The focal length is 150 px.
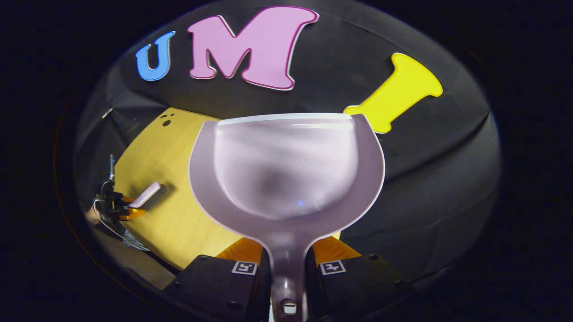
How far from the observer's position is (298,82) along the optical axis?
30.3cm

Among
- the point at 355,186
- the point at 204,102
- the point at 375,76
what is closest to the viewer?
the point at 355,186

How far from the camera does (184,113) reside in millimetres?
570

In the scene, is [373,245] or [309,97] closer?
[309,97]

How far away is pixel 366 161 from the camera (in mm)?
151

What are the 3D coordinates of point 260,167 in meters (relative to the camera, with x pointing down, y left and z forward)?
(0.003, 0.033, 0.172)

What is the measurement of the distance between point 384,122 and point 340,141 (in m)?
0.272

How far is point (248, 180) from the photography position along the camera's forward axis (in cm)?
16.8

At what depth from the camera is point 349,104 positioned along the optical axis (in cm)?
31.8

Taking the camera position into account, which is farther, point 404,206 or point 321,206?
point 404,206

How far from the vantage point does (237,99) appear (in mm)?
421

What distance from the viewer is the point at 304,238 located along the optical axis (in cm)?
10.9

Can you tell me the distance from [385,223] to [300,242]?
1.999 ft

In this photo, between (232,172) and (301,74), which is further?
(301,74)

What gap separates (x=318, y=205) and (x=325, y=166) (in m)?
0.053

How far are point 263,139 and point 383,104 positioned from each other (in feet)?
1.048

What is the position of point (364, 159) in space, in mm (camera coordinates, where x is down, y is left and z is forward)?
(-7, -93, 157)

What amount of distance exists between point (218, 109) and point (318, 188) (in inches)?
21.54

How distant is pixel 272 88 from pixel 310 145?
281mm

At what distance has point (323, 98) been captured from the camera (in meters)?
0.332

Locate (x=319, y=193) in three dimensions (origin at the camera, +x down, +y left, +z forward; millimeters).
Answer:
(38, -37, 159)

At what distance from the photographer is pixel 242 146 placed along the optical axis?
17.8 centimetres

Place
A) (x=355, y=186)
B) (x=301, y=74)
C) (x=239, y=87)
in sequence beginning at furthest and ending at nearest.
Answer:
1. (x=239, y=87)
2. (x=301, y=74)
3. (x=355, y=186)
